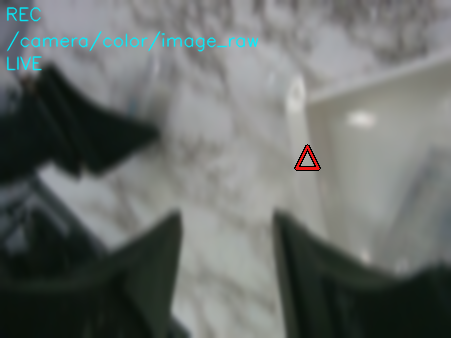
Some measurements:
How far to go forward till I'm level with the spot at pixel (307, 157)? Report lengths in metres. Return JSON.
{"answer_m": 0.060}
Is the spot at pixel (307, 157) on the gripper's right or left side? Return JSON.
{"answer": "right"}
